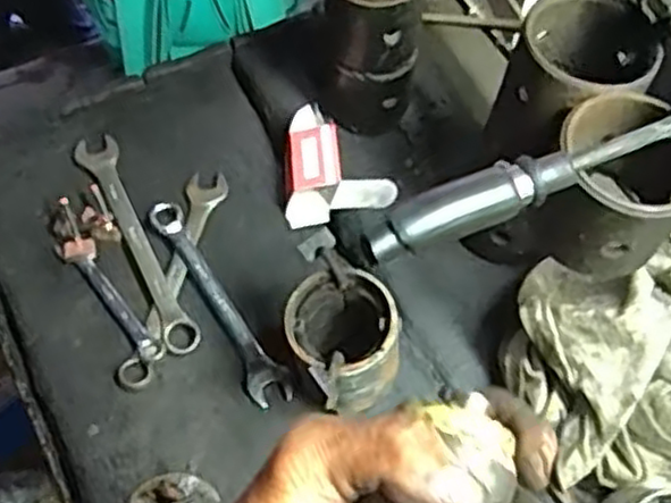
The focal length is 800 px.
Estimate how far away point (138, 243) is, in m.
0.676
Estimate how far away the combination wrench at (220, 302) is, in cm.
65.5
